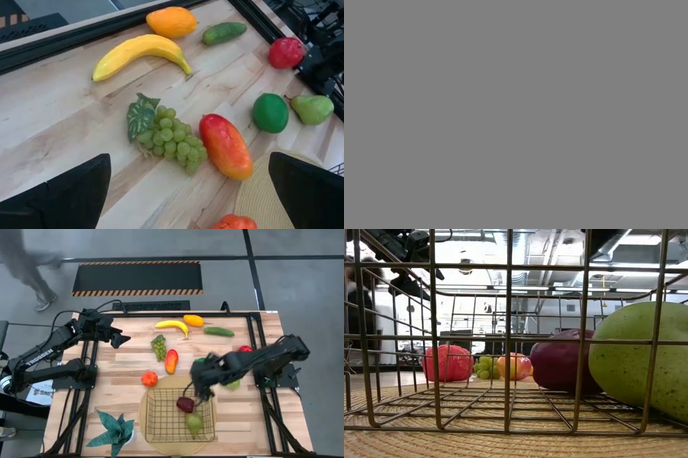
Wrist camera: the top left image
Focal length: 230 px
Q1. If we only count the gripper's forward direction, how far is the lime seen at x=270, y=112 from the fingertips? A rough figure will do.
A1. 33 centimeters

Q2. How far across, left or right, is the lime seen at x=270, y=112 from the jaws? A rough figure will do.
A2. 19 centimeters right

